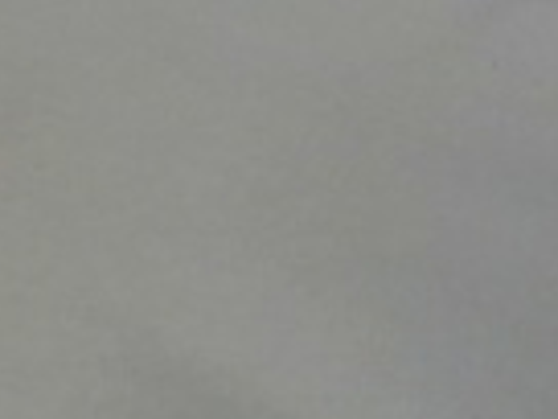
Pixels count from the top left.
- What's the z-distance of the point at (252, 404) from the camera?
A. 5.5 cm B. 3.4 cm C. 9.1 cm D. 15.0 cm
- D.
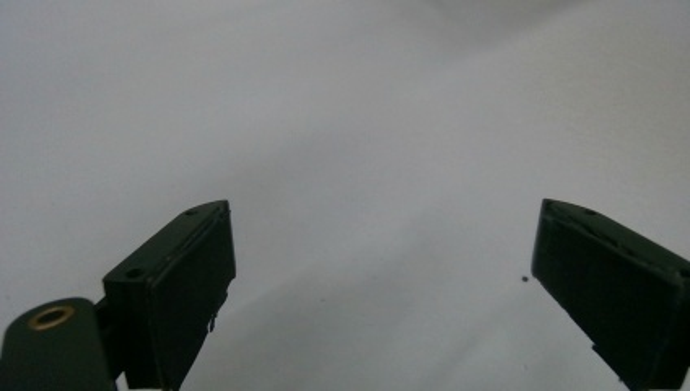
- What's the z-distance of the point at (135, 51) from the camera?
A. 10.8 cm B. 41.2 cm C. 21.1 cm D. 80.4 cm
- C.
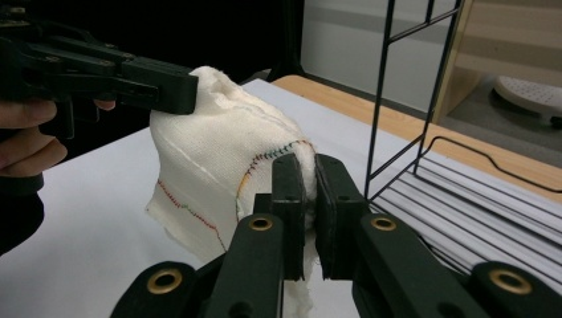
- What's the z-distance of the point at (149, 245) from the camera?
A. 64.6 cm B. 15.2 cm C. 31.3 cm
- C.
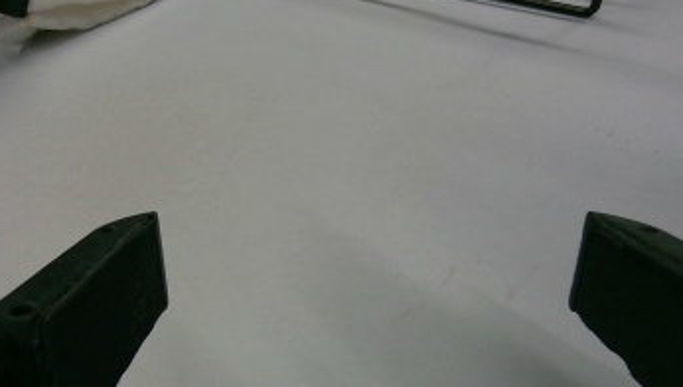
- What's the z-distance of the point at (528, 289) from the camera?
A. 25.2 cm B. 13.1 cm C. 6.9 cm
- B.
